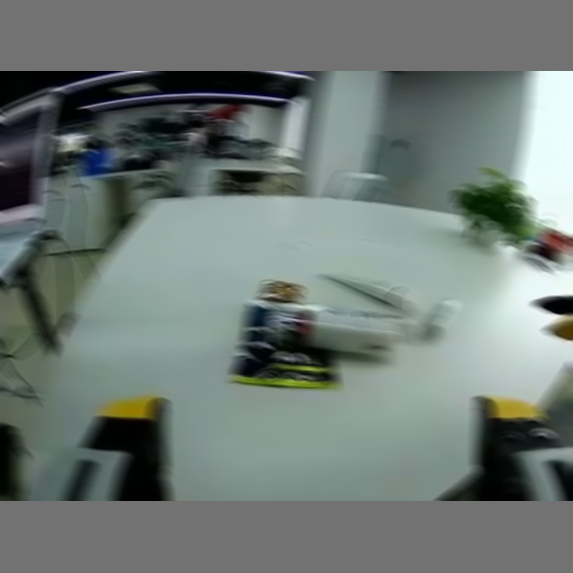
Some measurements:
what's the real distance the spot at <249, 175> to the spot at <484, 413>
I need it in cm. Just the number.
342.1

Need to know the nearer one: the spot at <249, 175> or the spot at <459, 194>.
spot at <459, 194>

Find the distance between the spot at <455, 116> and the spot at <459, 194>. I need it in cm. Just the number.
223.7

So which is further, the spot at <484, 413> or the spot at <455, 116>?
spot at <455, 116>

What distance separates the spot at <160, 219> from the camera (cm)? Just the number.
77.7

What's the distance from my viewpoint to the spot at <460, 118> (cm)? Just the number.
204.0

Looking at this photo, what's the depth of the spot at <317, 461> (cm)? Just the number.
20.5

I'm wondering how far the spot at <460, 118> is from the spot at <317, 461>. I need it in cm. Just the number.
332.4

